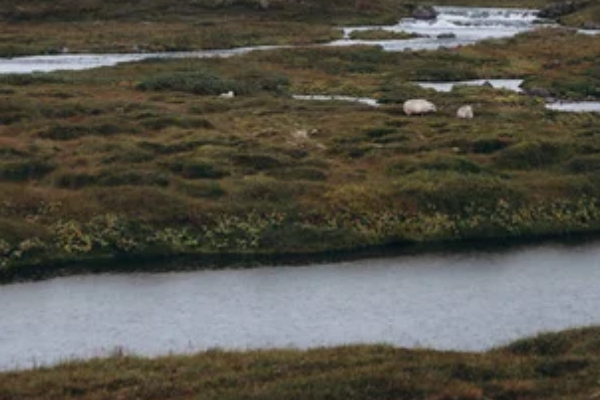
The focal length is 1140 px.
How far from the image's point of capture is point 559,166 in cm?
5543

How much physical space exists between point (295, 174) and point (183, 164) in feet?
17.6

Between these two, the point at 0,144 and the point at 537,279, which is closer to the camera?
the point at 537,279

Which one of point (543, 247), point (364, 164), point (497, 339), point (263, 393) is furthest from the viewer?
point (364, 164)

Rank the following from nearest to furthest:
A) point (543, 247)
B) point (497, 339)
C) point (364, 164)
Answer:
1. point (497, 339)
2. point (543, 247)
3. point (364, 164)

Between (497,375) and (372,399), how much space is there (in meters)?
3.88

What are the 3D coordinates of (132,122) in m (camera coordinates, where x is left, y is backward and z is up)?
(9.32, -64.97, 4.35)

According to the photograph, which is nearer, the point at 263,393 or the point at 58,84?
the point at 263,393

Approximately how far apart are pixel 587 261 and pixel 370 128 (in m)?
21.2

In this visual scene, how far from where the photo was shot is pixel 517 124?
214 ft

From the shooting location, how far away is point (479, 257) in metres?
46.5

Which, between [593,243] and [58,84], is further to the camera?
[58,84]

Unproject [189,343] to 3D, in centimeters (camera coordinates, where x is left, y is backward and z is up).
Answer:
(350, -3759, -457)

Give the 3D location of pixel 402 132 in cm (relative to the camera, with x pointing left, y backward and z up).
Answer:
(-566, -6320, 374)

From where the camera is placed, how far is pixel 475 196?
2016 inches

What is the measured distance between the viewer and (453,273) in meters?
44.4

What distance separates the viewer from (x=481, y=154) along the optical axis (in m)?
58.4

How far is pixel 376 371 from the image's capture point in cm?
3048

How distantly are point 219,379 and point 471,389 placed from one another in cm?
678

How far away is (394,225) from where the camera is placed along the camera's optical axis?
48955 millimetres

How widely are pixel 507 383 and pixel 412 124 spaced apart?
123 ft

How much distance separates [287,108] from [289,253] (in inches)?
1030

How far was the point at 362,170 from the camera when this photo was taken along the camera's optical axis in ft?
182
